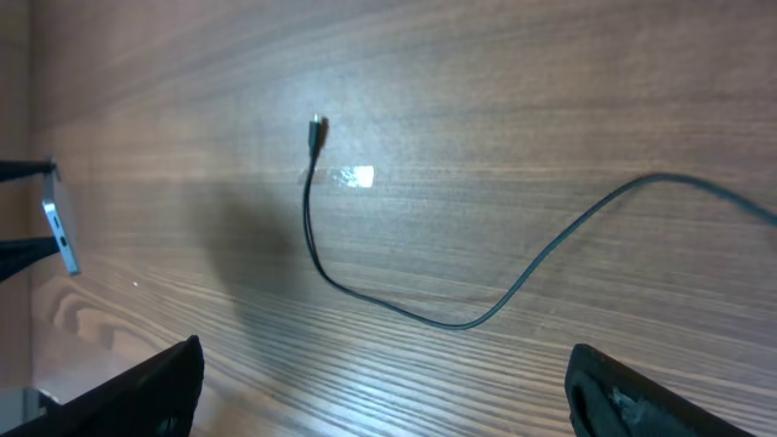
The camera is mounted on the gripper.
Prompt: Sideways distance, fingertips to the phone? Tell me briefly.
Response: Best guess: 263 mm to the left.

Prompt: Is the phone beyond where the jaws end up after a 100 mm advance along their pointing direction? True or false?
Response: True

